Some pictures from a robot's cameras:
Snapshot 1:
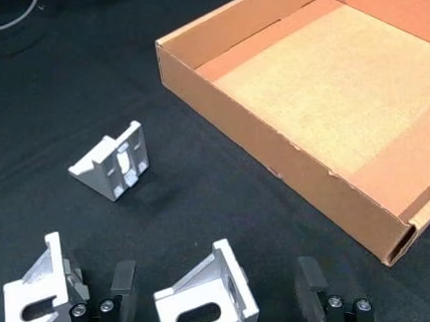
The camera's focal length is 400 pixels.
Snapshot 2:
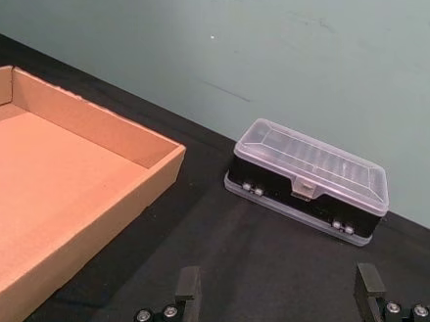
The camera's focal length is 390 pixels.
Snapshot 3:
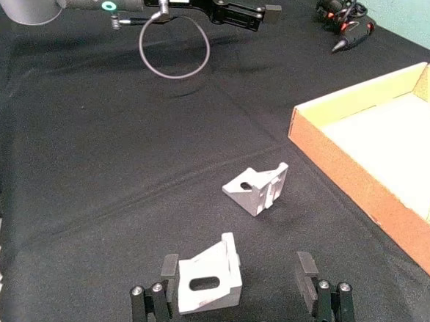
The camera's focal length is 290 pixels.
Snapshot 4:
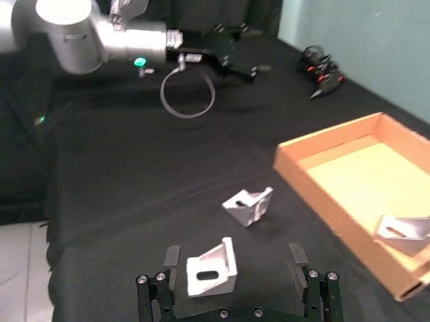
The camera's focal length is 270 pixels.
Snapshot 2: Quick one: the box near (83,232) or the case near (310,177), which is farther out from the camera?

case

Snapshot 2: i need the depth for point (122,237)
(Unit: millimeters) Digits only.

299

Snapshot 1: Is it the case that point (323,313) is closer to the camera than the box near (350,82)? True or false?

True.

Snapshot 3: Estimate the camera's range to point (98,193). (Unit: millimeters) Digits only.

260

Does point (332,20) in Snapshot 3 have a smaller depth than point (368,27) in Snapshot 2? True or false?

True.

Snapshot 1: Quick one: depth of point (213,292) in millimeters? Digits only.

201

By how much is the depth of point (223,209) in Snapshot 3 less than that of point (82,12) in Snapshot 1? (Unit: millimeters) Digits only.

124

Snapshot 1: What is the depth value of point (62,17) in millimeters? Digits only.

367

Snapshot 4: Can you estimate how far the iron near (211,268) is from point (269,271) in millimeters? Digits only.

57

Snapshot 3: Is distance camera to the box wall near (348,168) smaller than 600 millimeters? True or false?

True.

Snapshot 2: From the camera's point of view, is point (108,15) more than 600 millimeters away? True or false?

True.

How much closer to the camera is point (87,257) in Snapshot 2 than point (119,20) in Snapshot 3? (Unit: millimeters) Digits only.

81

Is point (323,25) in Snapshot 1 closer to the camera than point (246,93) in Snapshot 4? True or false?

True.

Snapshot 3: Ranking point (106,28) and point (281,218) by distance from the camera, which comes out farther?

point (106,28)

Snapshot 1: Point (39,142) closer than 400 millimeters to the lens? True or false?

True.

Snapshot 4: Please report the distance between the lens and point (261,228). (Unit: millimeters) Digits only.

294

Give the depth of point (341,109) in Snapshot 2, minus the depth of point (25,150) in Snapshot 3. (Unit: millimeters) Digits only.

379

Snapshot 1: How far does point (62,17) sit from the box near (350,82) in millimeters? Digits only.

271

